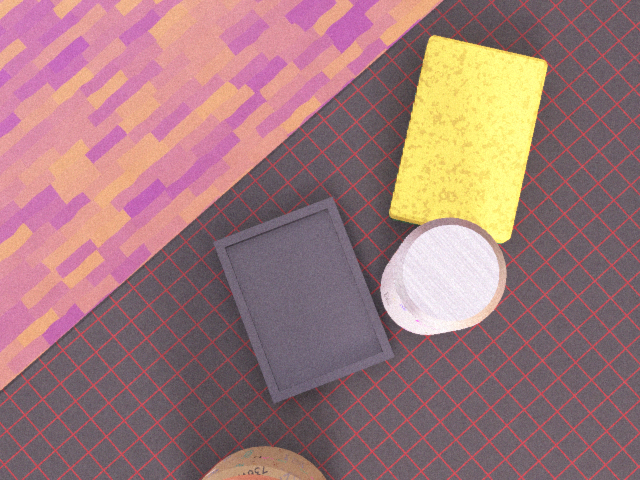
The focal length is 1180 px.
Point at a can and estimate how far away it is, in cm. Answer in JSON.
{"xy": [444, 277], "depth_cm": 54.9}
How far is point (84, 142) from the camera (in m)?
1.525
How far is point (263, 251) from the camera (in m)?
0.682
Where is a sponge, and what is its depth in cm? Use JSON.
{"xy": [468, 136], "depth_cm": 66.6}
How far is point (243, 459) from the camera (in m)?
0.589
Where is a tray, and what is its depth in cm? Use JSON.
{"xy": [303, 299], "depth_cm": 67.9}
